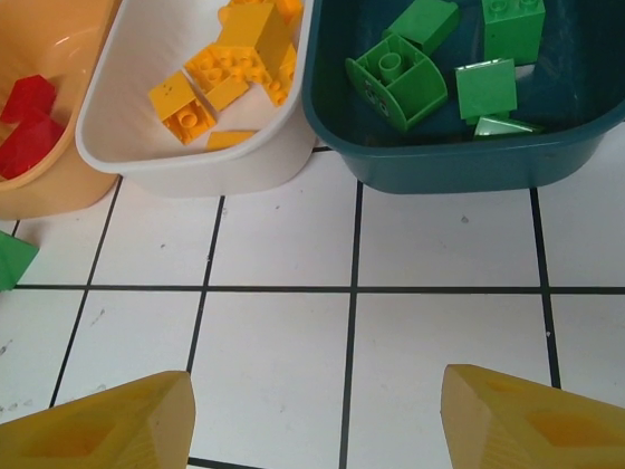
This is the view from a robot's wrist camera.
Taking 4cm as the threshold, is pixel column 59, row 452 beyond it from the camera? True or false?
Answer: true
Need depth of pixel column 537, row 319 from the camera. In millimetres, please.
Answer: It's about 220mm away.
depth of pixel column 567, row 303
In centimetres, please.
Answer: The camera is 21.9cm from pixel column 567, row 303.
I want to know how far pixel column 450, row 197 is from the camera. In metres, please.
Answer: 0.261m or so.
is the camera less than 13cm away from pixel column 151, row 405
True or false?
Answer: true
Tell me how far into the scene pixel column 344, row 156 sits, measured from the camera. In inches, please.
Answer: Pixel column 344, row 156 sits about 9.0in away.
